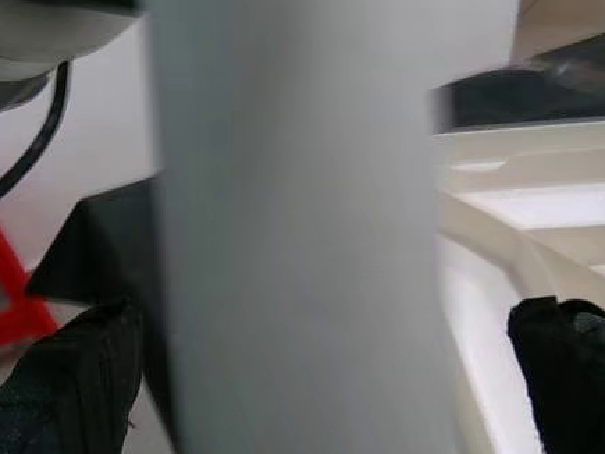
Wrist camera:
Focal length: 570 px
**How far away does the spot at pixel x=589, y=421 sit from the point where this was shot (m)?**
0.077

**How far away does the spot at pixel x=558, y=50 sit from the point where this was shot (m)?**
0.736

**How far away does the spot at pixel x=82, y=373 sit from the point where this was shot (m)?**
0.076

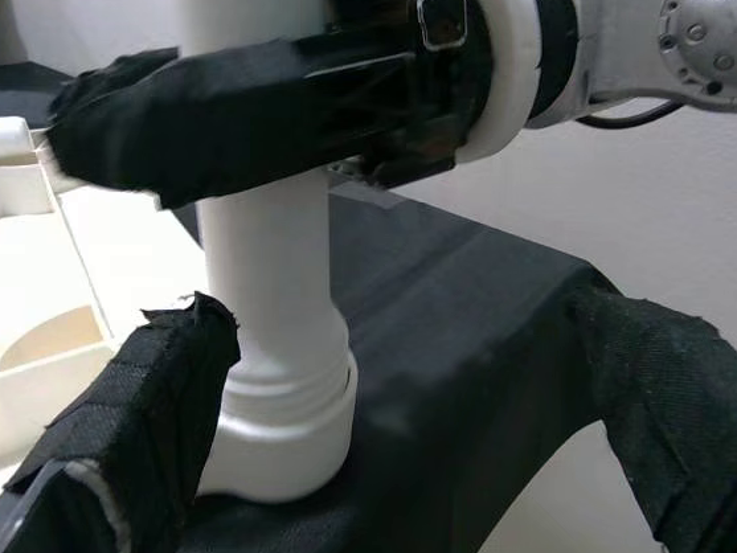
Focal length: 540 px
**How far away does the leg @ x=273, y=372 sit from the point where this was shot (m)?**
0.189

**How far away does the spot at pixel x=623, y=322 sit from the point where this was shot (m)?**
0.085

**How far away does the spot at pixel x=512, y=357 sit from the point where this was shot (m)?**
0.296

